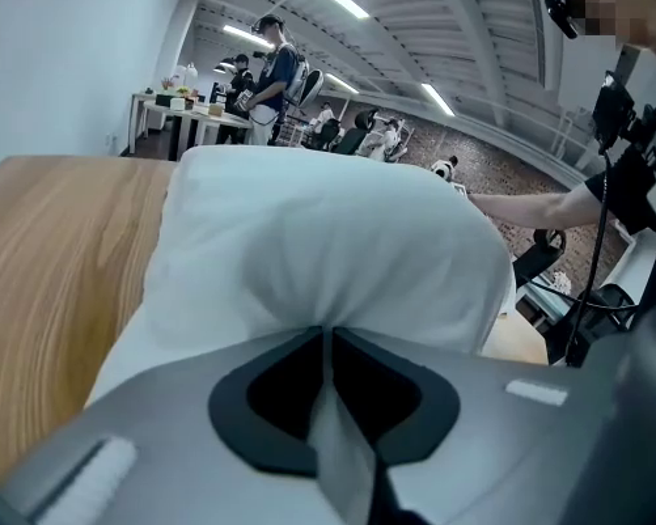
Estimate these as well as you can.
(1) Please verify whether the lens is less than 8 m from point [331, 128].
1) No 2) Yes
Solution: 2
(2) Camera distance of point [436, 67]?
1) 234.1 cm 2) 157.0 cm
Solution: 1
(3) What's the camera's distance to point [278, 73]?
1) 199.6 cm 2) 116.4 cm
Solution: 2
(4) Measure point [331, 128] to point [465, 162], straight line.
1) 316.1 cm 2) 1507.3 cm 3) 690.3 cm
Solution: 1
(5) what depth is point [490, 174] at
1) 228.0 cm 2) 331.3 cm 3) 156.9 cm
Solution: 2
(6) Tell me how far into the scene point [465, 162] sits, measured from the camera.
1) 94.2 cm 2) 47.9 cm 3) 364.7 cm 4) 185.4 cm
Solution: 3
